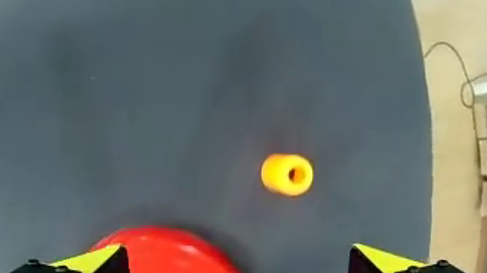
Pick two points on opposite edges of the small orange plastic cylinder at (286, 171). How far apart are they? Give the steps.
Actual size ≈ 2.9 cm
Edges: (284, 194), (289, 155)
Size in the image = √((289 − 284)² + (194 − 155)²) = 39 px
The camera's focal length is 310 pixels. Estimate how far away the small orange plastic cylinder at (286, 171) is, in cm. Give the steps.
Distance from the camera = focal length × actual size ÷ size in the image = 310 × 2.9 ÷ 39 = 23.1 cm
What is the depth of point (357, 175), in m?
0.285
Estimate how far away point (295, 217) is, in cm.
27.3
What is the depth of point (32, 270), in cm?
6.3
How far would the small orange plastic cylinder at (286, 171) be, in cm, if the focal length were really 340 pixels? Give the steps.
Distance from the camera = focal length × actual size ÷ size in the image = 340 × 2.9 ÷ 39 = 25.3 cm
